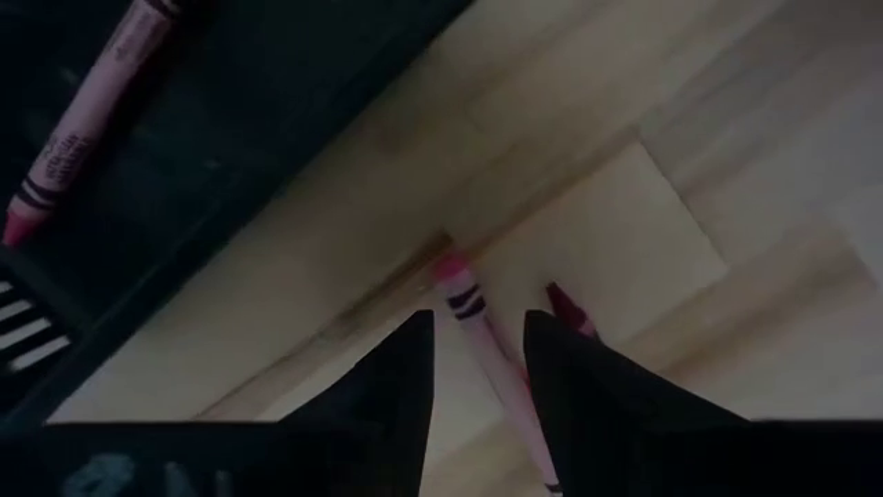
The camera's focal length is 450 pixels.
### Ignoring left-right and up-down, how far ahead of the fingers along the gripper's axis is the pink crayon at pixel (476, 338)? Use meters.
0.009 m

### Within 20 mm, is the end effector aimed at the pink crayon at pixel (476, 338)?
Yes

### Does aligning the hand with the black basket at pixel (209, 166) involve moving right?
No

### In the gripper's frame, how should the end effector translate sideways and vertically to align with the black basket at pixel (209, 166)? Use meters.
Left by 0.072 m; up by 0.037 m

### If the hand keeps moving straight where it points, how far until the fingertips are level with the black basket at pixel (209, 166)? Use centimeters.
2.0 cm

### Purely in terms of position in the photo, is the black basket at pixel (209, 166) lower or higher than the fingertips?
Higher

